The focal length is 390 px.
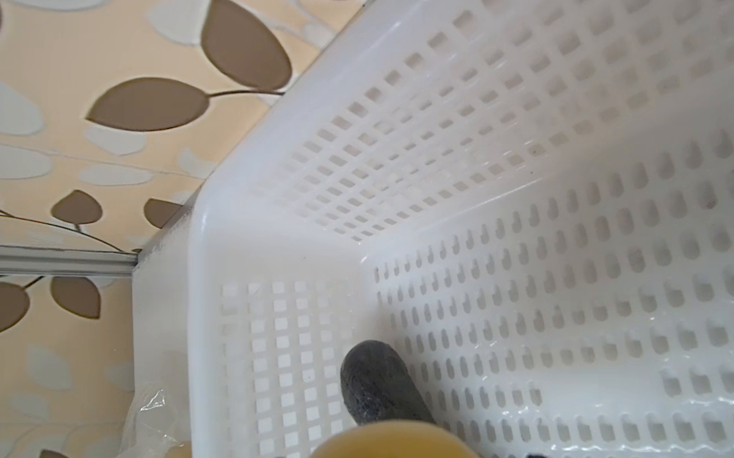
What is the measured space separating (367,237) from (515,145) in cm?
11.9

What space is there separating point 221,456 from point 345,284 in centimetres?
11.7

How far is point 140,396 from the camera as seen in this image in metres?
0.62

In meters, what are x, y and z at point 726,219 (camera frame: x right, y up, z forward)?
(0.135, 0.004, 0.133)

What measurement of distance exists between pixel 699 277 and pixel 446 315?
12.1 cm

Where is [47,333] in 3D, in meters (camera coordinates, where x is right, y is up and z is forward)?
(-0.505, -0.161, 0.674)

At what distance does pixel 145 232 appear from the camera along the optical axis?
0.69 metres

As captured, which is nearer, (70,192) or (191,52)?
(191,52)

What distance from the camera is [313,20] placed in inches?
13.92

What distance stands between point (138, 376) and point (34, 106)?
0.41m

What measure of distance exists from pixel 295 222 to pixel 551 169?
151mm

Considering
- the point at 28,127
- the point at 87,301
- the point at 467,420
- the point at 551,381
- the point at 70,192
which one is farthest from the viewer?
the point at 87,301

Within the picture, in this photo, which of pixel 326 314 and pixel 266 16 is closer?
pixel 326 314

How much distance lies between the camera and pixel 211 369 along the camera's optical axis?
21.8 cm

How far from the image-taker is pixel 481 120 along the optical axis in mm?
170

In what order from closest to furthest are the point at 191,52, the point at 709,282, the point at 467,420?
the point at 709,282 < the point at 467,420 < the point at 191,52

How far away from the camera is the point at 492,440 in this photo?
0.19 meters

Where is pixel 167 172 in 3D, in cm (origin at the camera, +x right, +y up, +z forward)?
(-24.7, 6.4, 52.9)

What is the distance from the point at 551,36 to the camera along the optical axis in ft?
0.44

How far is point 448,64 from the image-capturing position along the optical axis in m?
0.15

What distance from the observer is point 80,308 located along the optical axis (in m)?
0.71

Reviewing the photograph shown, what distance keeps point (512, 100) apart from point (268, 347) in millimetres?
181

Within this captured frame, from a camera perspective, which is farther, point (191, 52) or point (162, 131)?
point (162, 131)
